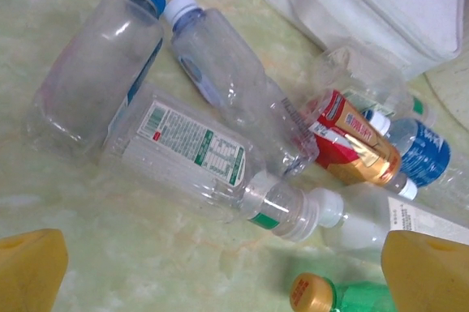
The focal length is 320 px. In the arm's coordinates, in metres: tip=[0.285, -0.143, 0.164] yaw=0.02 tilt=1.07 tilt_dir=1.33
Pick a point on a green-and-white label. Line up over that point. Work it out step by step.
Green-and-white label: at (195, 155)
Where the gripper would land: (127, 264)
Gap right in the picture: about 0.021 m
Gap up in the picture: about 0.061 m
Picture right, in the arm's axes = (cos(yaw), sin(yaw)) = (cos(0.02), sin(0.02)) = (1.000, 0.020)
Picture up, in the arm's axes = (-sin(yaw), cos(yaw)) = (-0.020, 1.000)
Move = gap right * picture right + gap up * picture up = 0.021 * (1.000, 0.020) + 0.061 * (-0.020, 1.000) = (0.020, 0.061) m
Target = tip + move = (0.285, -0.143) + (0.020, 0.061) = (0.305, -0.082) m
Length of the move = sqrt(0.020^2 + 0.061^2) = 0.064 m
Lined up before the move (within 0.02 m)? 0.064 >= 0.02, so no
